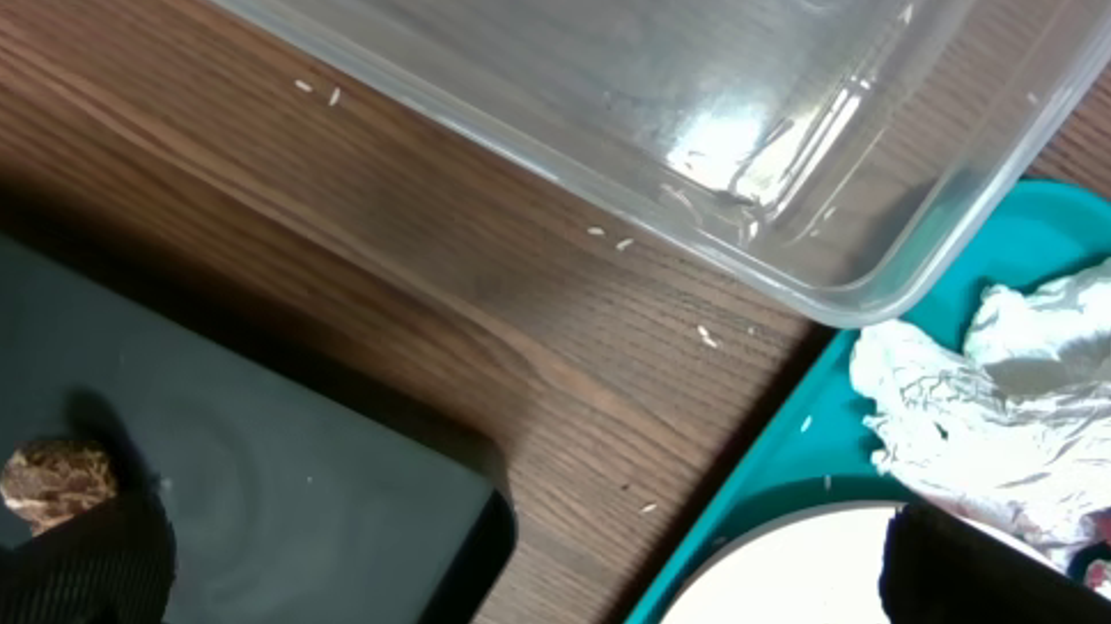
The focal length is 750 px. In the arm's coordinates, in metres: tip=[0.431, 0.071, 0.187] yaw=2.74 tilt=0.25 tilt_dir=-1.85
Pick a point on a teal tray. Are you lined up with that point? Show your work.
Teal tray: at (1057, 230)
Where the gripper would land: (542, 251)
Offset right in the image ≈ 0.184 m
Offset up in the image ≈ 0.013 m
Image right, in the arm's axes = (cos(yaw), sin(yaw)) = (cos(2.74), sin(2.74)) = (-0.920, 0.391)
Image up, in the arm's axes = (-sin(yaw), cos(yaw)) = (-0.391, -0.920)
Move = offset right × image right + offset up × image up = 0.184 × (-0.920, 0.391) + 0.013 × (-0.391, -0.920) = (-0.174, 0.060) m
Goal = tip + move = (0.431, 0.071) + (-0.174, 0.060) = (0.257, 0.131) m
Length of the move = √((-0.174)² + 0.060²) = 0.184 m
Lined up (within 0.02 m)? 0.184 ≥ 0.02, so no
